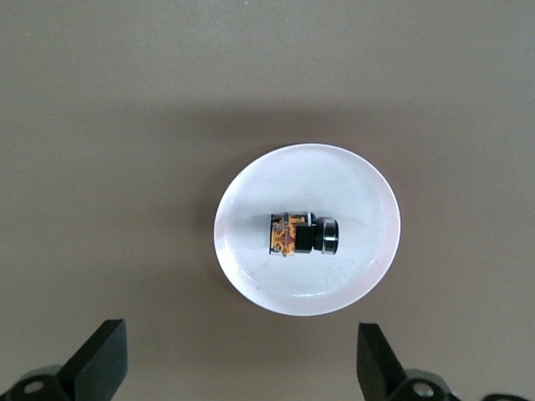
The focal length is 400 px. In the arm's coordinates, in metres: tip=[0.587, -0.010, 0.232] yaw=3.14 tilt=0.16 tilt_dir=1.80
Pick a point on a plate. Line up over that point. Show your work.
Plate: at (260, 290)
Spot straight below the gripper: (249, 187)
Gap right in the picture ≈ 0.009 m
Gap up in the picture ≈ -0.113 m
Picture right, in the arm's axes = (cos(yaw), sin(yaw)) = (cos(3.14), sin(3.14)) = (-1.000, 0.002)
Picture up, in the arm's axes = (-sin(yaw), cos(yaw)) = (-0.002, -1.000)
Move = gap right · picture right + gap up · picture up = 0.009 · (-1.000, 0.002) + (-0.113) · (-0.002, -1.000) = (-0.009, 0.113) m
Goal = tip + move = (0.587, -0.010) + (-0.009, 0.113) = (0.578, 0.103) m
Distance to move = √((-0.009)² + 0.113²) = 0.113 m
Already lined up (within 0.02 m)? 0.113 ≥ 0.02, so no
